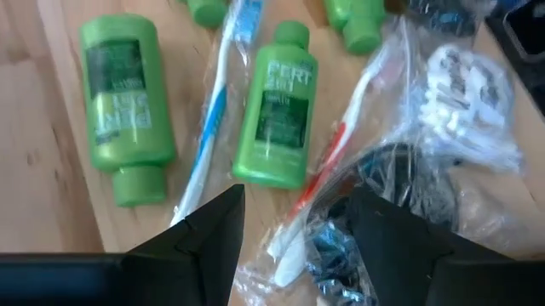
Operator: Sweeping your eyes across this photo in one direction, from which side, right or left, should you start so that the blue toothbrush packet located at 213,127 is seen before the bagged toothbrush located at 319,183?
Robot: left
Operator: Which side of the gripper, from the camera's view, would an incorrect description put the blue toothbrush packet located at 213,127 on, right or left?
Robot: right
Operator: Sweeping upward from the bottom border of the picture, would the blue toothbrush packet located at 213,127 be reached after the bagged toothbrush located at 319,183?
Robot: yes
